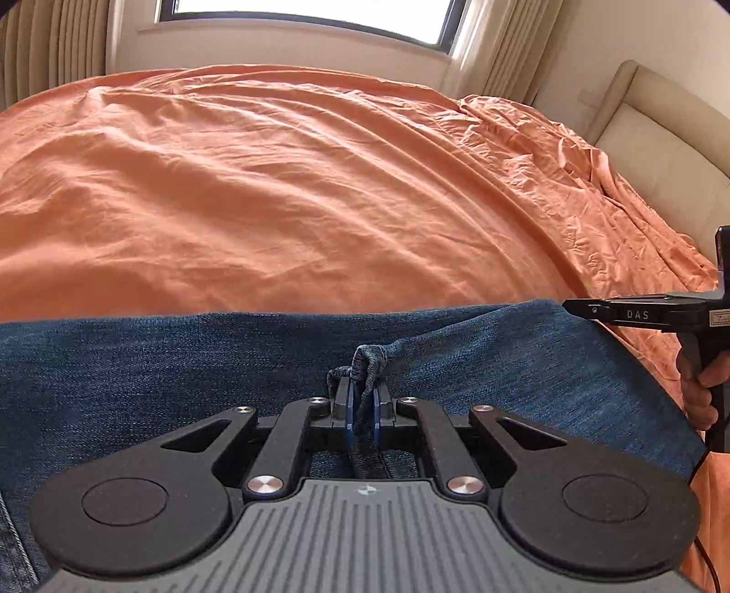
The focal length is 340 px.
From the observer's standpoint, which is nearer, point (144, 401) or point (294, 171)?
point (144, 401)

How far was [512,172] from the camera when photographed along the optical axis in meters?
0.48

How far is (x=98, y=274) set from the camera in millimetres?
145

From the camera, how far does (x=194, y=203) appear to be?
21.4cm

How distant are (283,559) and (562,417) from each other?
18.2 centimetres

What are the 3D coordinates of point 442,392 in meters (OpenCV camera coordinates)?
(0.037, 0.042, 0.159)

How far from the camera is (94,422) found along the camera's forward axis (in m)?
0.10

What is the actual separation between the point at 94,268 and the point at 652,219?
877 millimetres

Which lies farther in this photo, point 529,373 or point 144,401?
point 529,373

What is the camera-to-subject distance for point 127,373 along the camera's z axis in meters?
0.11

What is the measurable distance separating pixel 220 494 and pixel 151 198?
0.772 feet

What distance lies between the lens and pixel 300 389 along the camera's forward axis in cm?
14.7

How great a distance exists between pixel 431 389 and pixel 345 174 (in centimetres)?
22.3

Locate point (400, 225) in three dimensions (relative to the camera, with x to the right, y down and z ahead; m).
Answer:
(0.027, -0.064, 0.264)

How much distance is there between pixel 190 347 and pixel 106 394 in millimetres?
44

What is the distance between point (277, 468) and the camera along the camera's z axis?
6.6 cm

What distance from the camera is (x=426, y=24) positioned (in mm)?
1258

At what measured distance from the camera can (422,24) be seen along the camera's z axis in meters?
1.25

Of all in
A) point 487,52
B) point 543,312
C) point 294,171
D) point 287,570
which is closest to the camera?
point 287,570

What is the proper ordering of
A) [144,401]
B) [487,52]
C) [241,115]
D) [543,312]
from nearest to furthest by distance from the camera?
1. [144,401]
2. [543,312]
3. [241,115]
4. [487,52]

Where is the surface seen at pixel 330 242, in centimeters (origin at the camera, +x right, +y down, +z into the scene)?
(-2.4, -4.2, 22.4)

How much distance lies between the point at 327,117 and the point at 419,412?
424 millimetres

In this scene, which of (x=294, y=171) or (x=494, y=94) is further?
(x=494, y=94)
